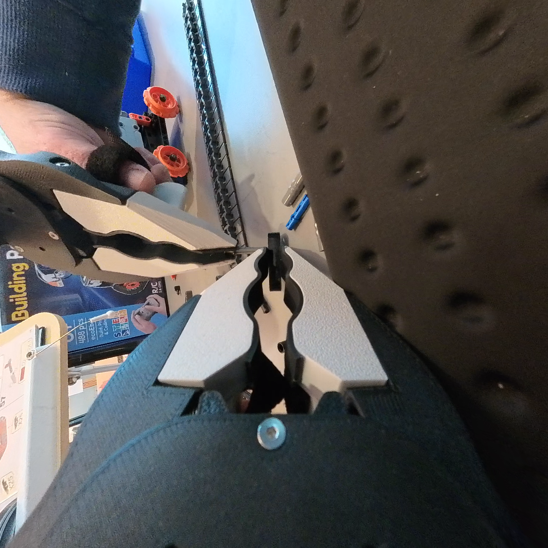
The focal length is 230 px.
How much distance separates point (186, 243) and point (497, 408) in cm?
14.8

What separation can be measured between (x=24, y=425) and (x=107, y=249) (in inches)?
9.38

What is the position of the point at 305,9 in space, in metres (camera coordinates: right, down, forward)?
(0.014, -0.113, 0.098)

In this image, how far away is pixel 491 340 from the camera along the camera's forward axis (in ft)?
0.198

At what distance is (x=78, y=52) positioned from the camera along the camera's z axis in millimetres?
146

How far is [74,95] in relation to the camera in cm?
15.5

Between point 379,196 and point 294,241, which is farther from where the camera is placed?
point 294,241

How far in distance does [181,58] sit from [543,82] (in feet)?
1.168

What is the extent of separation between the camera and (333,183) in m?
0.096

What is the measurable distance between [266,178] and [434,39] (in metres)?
0.113

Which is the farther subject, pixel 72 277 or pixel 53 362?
pixel 72 277

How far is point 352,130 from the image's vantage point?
0.087 metres

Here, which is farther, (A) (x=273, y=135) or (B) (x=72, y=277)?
(B) (x=72, y=277)

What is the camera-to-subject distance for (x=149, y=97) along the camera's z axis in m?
0.273

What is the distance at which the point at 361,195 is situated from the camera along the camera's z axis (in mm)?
86

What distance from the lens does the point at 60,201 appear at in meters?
0.131

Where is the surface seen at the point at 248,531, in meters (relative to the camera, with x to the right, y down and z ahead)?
(-0.004, 0.042, 0.037)
